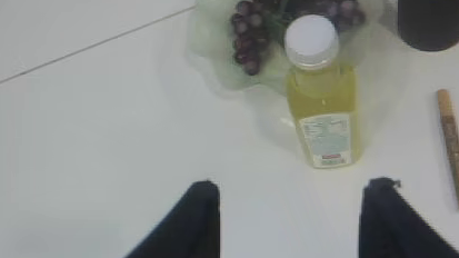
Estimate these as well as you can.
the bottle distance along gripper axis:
0.30 m
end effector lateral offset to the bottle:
right: 0.03 m
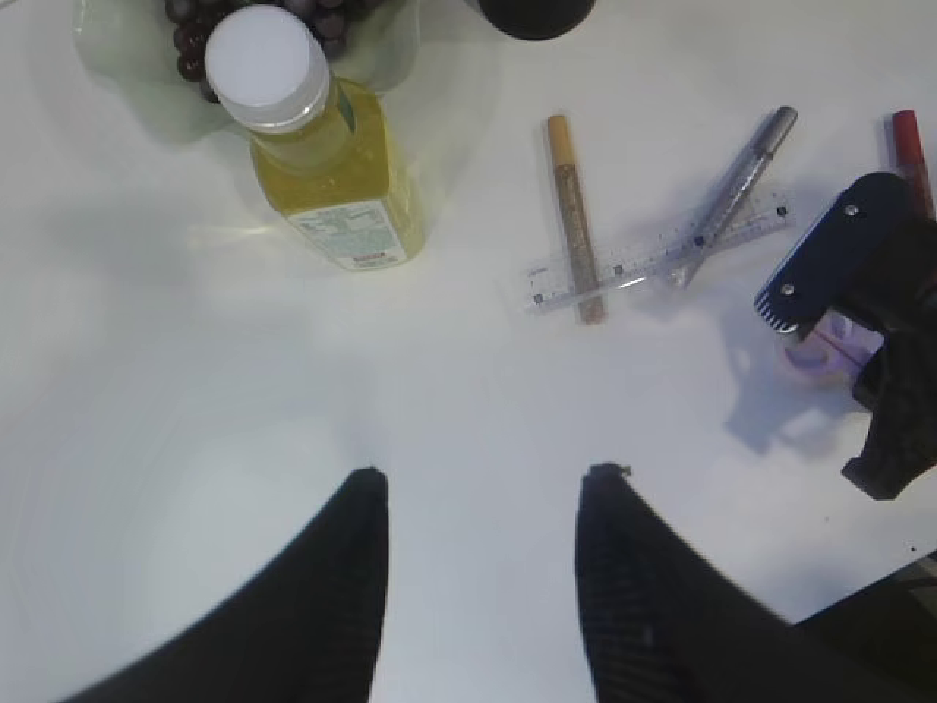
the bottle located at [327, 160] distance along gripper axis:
0.20 m
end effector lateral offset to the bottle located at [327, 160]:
left: 0.06 m
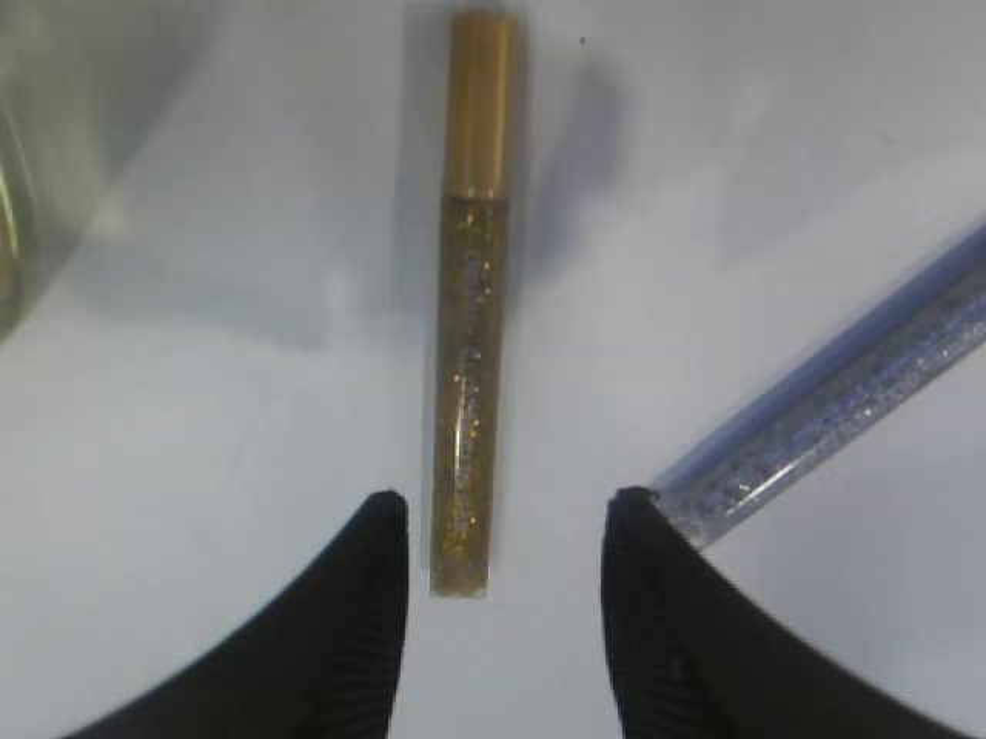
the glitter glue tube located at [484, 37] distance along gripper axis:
0.05 m
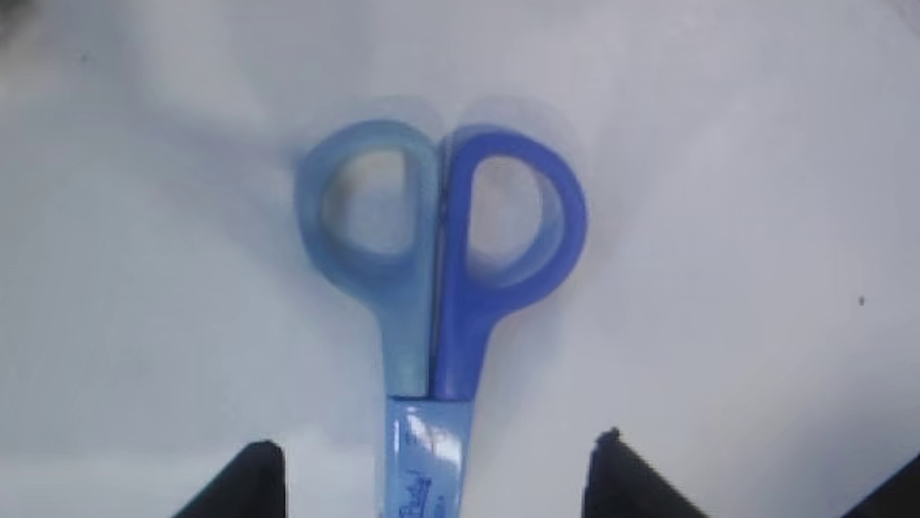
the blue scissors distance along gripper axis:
0.03 m
